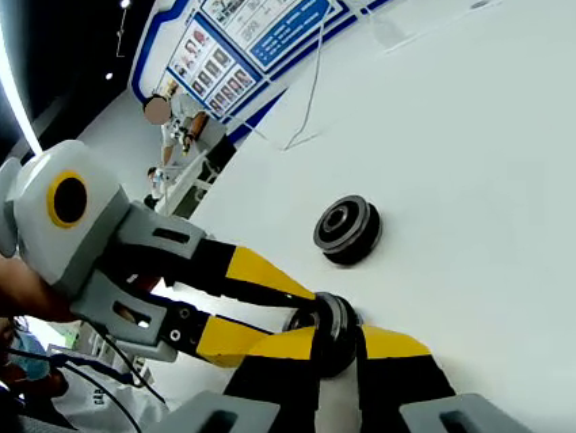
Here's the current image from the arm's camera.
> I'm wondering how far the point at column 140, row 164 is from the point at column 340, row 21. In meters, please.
approx. 3.44 m
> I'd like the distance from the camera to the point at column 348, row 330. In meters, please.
approx. 0.12 m
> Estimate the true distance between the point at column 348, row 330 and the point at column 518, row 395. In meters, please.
approx. 0.08 m
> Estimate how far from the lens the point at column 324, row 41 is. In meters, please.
approx. 2.10 m
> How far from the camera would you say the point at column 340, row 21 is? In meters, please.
approx. 1.87 m
